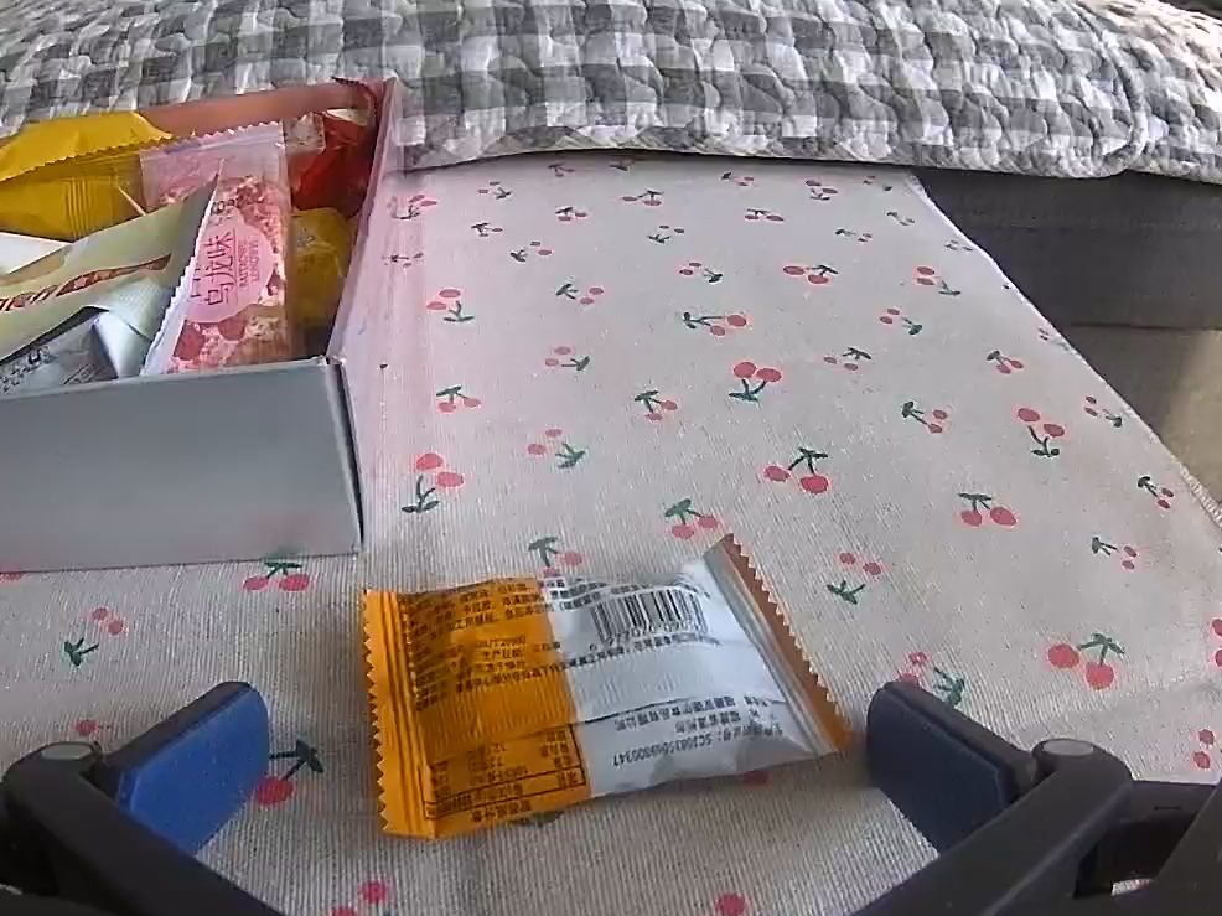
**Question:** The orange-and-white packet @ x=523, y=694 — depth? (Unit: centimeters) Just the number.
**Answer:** 14.3

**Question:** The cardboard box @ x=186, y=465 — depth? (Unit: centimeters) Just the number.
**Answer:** 16.4

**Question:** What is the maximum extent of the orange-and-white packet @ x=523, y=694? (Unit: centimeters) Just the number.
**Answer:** 7.3

